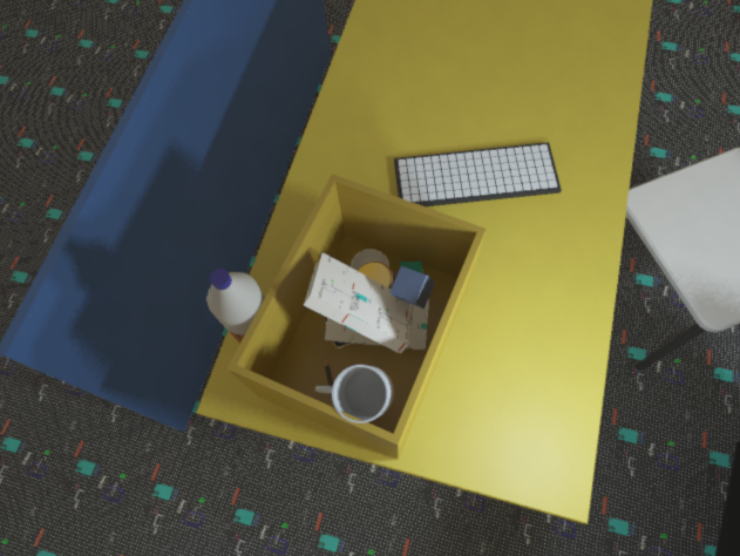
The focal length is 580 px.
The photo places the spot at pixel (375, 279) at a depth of 110.8 centimeters.
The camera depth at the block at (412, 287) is 100.7 centimeters.
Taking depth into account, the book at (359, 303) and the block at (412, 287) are 9.6 centimeters apart.
